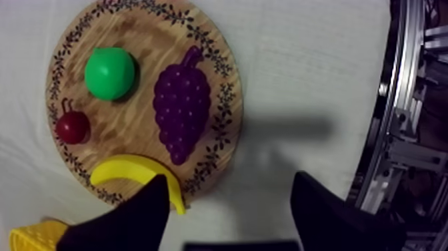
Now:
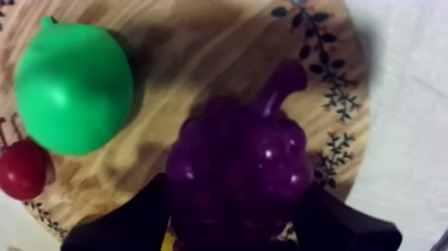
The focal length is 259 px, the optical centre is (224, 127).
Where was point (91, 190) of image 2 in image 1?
[110, 140]
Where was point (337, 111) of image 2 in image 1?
[221, 73]
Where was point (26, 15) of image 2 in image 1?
[84, 46]
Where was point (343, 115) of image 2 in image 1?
[224, 74]
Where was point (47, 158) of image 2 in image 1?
[88, 123]
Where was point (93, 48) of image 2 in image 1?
[119, 53]
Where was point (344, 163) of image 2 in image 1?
[231, 99]
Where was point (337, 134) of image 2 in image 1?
[223, 84]
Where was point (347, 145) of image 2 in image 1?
[230, 89]
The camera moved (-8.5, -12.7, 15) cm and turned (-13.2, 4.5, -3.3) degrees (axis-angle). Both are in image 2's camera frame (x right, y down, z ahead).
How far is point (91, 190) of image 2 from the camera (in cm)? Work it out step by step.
Match in image 1: (110, 140)
Lens distortion: too large to triangulate
Estimated depth ≈ 19.0 cm
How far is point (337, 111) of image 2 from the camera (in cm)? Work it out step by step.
Match in image 1: (221, 73)
Lens distortion: too large to triangulate
Estimated depth ≈ 13.6 cm
